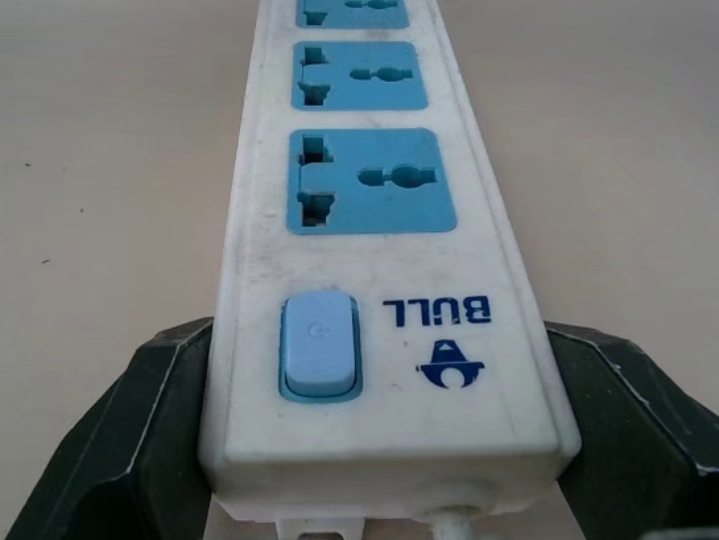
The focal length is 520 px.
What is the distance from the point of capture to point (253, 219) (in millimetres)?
96

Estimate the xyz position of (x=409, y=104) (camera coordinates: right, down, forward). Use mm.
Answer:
(11, -38, 121)

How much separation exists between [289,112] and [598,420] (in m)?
0.09

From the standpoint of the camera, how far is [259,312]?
0.08 metres

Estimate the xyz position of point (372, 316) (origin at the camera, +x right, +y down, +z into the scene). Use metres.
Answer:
(0.002, 0.007, 0.083)

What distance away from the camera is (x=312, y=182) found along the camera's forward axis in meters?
0.10

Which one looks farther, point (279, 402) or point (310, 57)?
point (310, 57)

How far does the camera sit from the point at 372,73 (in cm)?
12.8

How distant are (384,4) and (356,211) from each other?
0.09 meters

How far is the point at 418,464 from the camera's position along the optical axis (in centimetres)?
7.1

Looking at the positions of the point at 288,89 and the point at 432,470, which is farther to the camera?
the point at 288,89

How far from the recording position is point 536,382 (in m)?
0.08

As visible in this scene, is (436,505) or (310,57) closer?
(436,505)

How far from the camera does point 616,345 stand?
75 millimetres

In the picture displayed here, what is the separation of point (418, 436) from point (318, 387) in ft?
0.05

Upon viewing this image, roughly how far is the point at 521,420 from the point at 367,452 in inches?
0.88

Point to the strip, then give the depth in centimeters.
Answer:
(372, 194), 10.1 centimeters

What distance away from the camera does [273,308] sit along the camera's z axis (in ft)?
0.27
